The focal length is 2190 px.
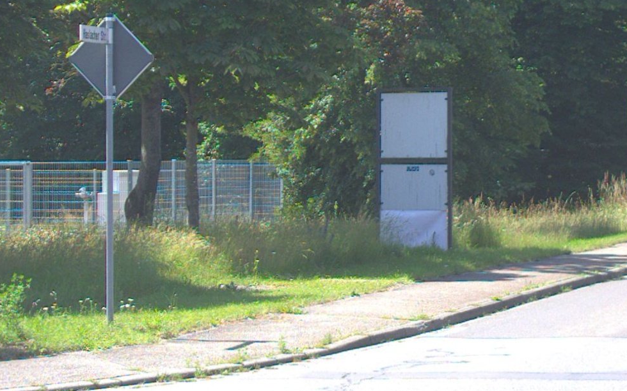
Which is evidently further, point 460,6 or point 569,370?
point 460,6

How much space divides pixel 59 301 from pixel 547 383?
340 inches

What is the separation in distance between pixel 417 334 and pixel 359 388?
477cm

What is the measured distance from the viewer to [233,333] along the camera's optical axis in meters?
20.0

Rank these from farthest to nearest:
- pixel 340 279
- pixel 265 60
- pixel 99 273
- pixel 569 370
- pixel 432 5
pixel 432 5 → pixel 265 60 → pixel 340 279 → pixel 99 273 → pixel 569 370

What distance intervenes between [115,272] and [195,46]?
626 cm

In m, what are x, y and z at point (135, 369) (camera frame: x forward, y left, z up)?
(17.06, 1.38, -1.35)

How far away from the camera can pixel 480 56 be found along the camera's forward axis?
52.4 metres

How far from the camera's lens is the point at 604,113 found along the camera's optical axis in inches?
2894

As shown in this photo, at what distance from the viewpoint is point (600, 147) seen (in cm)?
7371

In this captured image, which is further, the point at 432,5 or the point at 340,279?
the point at 432,5

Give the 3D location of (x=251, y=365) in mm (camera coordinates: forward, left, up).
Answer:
(17566, 493, -1355)

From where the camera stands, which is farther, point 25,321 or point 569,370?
point 25,321

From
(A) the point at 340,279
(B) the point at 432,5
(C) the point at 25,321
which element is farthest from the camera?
(B) the point at 432,5

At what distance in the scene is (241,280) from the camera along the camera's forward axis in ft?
89.3

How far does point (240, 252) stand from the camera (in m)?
27.8

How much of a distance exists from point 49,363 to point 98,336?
5.38 ft

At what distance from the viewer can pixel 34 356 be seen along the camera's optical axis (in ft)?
58.4

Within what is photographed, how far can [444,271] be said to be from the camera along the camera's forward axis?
1128 inches

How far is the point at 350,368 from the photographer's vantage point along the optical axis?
17448 millimetres

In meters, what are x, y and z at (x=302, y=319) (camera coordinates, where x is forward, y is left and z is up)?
(21.22, 0.10, -1.19)

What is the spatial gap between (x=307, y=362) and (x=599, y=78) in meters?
56.6

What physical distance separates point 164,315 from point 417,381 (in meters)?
5.42
